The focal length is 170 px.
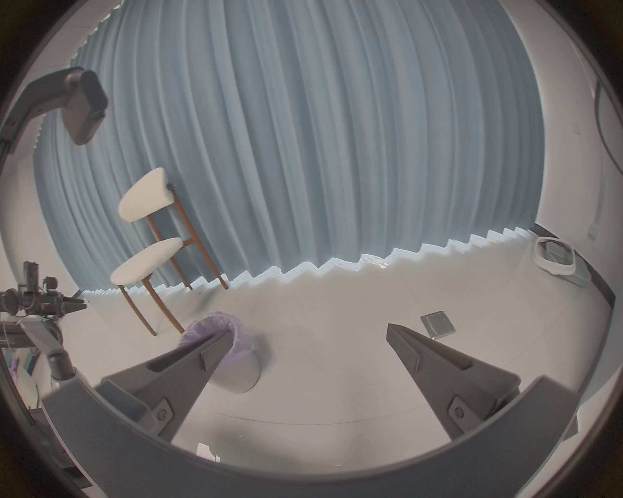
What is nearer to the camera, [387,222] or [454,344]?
[454,344]

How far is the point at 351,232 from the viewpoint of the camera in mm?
883

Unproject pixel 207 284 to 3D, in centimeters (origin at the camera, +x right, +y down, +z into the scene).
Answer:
(-76.6, 25.8, 111.1)

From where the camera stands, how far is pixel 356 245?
0.921 meters

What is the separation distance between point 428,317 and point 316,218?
0.698 meters

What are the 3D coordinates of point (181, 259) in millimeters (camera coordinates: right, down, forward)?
(-896, 71, 983)

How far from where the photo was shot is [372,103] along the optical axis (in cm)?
57.6

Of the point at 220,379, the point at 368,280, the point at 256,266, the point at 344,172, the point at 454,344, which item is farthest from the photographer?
the point at 256,266

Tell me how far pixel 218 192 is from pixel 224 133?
11.38 inches

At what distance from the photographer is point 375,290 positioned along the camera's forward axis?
787 millimetres

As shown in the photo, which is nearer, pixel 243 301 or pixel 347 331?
pixel 347 331

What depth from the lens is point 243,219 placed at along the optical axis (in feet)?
2.853

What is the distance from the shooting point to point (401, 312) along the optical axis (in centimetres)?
64.8

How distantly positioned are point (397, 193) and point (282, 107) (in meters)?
0.693

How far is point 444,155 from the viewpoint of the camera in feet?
2.216

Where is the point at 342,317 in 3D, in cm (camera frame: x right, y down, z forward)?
(13.6, 29.8, 70.0)

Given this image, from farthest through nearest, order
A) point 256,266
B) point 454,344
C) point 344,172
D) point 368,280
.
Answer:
point 256,266 > point 368,280 > point 344,172 > point 454,344

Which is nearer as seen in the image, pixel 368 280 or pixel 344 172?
pixel 344 172

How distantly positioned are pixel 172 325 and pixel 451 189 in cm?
185.5

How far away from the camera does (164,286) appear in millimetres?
1106

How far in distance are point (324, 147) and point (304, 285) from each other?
0.712 meters

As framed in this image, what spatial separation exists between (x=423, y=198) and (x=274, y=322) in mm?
1009

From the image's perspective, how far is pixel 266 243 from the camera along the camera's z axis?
984 mm
